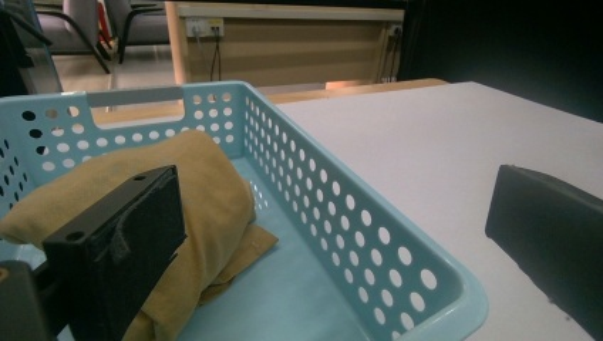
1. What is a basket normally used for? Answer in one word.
Storage
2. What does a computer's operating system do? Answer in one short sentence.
It manages the computer's hardware and lets other programs run.
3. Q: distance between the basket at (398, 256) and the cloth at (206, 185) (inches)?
4.3 in
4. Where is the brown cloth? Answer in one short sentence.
The brown cloth is in the blue basket.
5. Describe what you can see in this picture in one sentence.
My two dark gripper fingers are over a white table, with a light blue plastic basket holding a brown cloth, and chairs and a wooden desk in the background.
